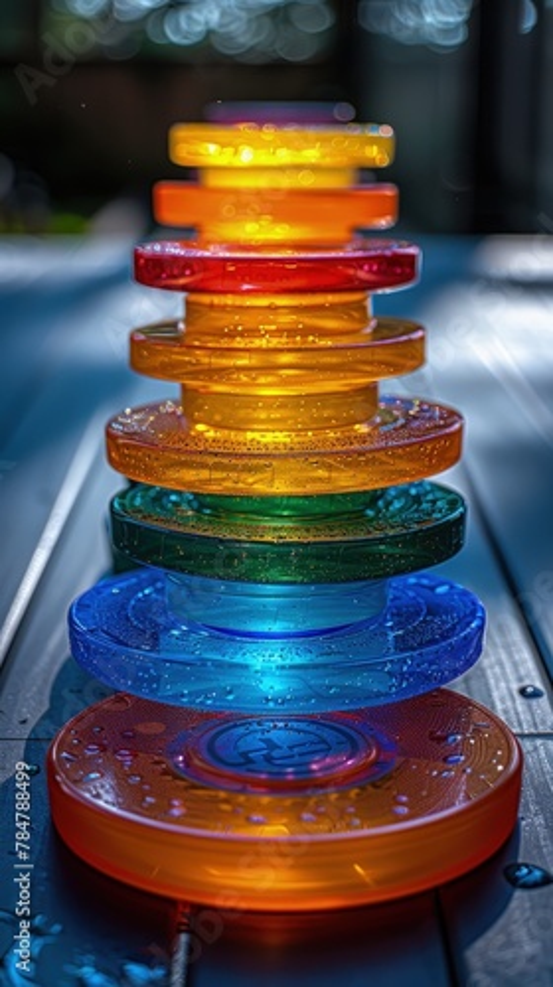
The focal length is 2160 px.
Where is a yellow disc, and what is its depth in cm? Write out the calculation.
Pixel: (285, 451)
Opposite edges: (107, 451), (459, 447)
Size in the image = √((459 - 107)² + (451 - 447)²) = 352 px
Real size ≈ 8.8 cm
Distance from the camera = focal length × real size / size in the image = 2160 × 8.8 / 352 = 54.0 cm
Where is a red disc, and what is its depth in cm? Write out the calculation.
Pixel: (277, 267)
Opposite edges: (135, 269), (417, 267)
Size in the image = √((417 - 135)² + (269 - 267)²) = 282 px
Real size ≈ 7.0 cm
Distance from the camera = focal length × real size / size in the image = 2160 × 7.0 / 282 = 53.6 cm
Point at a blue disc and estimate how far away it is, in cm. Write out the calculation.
Pixel: (275, 652)
Opposite edges: (74, 644), (480, 648)
Size in the image = √((480 - 74)² + (648 - 644)²) = 406 px
Real size ≈ 10.3 cm
Distance from the camera = focal length × real size / size in the image = 2160 × 10.3 / 406 = 54.8 cm
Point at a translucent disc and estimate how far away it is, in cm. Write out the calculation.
Pixel: (285, 798)
Opposite edges: (52, 802), (518, 798)
Size in the image = √((518 - 52)² + (802 - 798)²) = 466 px
Real size ≈ 11.2 cm
Distance from the camera = focal length × real size / size in the image = 2160 × 11.2 / 466 = 51.9 cm
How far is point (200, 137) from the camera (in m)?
0.551
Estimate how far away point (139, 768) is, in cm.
53.4
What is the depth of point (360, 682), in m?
0.532
